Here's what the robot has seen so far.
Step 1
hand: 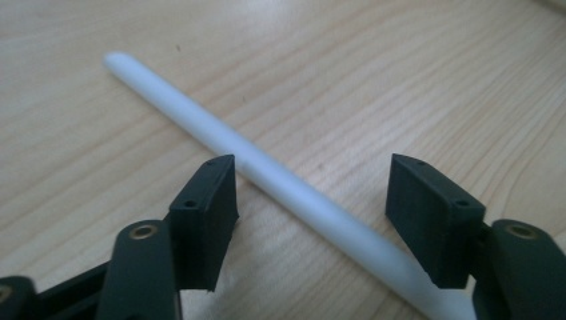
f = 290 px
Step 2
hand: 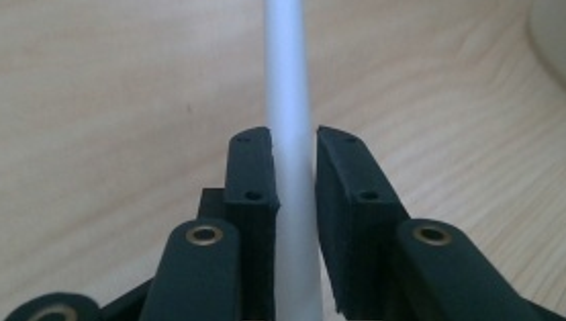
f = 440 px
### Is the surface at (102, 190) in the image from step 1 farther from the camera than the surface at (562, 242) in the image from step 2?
No

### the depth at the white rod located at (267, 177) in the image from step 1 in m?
0.114 metres

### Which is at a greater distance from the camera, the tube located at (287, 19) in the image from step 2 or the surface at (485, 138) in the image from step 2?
The surface at (485, 138) in the image from step 2

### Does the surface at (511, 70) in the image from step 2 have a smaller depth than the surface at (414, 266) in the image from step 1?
No

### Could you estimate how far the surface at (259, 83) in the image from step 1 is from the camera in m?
0.140 metres

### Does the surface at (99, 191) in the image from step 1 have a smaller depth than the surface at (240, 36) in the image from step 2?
Yes

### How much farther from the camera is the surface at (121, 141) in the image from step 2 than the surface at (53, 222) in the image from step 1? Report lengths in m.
0.070 metres

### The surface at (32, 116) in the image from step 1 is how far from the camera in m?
0.133 metres

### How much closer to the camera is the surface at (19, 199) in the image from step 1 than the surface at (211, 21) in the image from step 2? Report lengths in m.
0.116 metres

